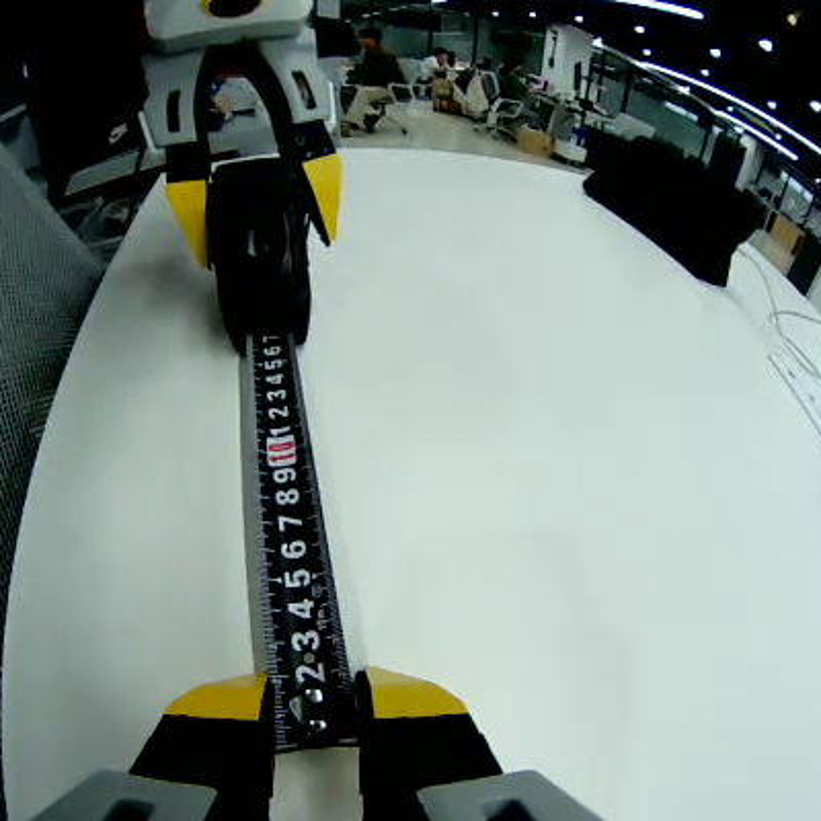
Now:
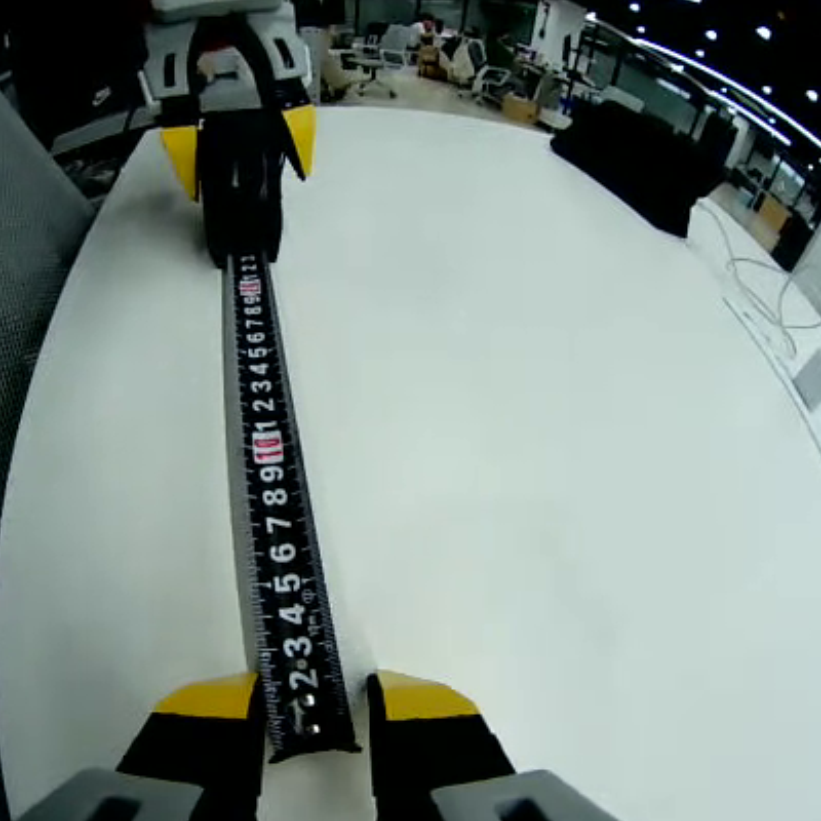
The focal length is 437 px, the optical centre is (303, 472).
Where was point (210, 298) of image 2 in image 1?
[228, 383]
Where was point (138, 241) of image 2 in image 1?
[149, 306]
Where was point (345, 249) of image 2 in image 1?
[379, 321]
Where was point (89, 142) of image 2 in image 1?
[104, 182]
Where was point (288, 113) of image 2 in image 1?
[309, 165]
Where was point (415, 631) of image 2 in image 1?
hidden
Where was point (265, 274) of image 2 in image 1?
[291, 356]
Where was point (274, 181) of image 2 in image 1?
[298, 246]
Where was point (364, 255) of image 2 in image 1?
[399, 329]
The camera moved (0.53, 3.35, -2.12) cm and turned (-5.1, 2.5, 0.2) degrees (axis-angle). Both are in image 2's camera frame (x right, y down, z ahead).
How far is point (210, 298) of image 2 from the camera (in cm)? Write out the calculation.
Same point in image 1: (228, 383)
Lens distortion: too large to triangulate
Estimated depth ≈ 21.6 cm
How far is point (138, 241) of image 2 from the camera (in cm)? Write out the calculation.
Same point in image 1: (149, 306)
Lens distortion: too large to triangulate
Estimated depth ≈ 25.4 cm
